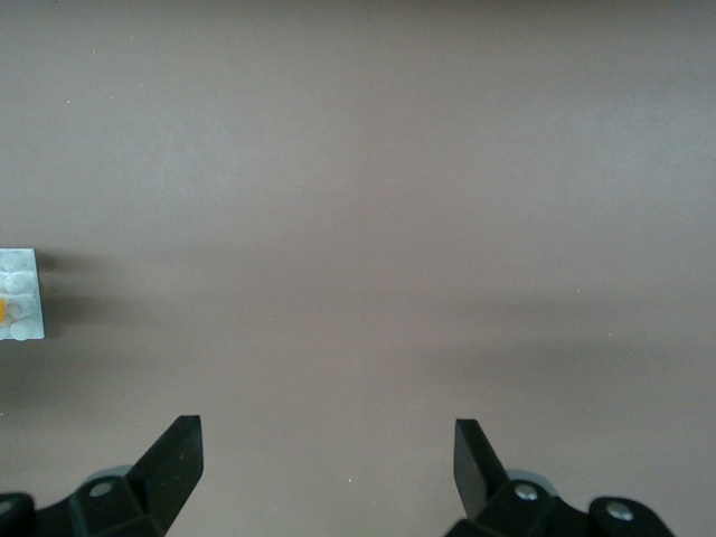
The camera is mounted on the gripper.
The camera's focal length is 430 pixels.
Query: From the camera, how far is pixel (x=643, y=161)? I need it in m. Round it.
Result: 0.56m
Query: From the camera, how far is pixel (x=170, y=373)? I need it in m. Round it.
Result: 0.62m
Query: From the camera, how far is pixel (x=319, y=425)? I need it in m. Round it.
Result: 0.62m
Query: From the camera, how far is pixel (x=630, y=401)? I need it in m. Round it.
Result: 0.61m
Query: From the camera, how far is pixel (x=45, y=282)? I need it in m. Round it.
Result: 0.60m
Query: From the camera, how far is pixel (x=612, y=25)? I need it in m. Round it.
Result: 0.54m
